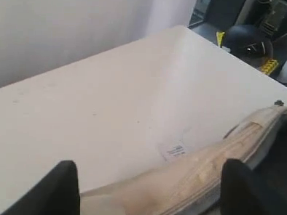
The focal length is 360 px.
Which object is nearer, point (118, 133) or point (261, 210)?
point (261, 210)

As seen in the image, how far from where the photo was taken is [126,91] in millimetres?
654

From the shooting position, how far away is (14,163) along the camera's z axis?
47.7 cm

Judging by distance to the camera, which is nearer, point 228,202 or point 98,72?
point 228,202

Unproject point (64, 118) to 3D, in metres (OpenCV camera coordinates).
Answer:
(-0.124, 0.016, 0.564)

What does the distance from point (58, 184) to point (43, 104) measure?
50.0 centimetres

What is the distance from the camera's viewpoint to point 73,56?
29.52 inches

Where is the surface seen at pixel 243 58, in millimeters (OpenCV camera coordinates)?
(479, -236, 1707)

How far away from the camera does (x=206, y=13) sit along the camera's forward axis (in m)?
2.46

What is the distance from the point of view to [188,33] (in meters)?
0.91

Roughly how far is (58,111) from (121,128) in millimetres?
104

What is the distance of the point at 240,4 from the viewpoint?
7.588 feet

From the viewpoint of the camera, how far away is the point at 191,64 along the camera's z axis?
781 millimetres

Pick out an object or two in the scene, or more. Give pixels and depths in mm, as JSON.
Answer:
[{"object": "small white paper tag", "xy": [173, 150], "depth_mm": 558}]

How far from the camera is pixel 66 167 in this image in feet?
0.36

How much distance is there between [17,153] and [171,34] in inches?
20.43

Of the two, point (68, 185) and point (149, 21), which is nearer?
point (68, 185)

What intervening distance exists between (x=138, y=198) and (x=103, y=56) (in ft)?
1.44
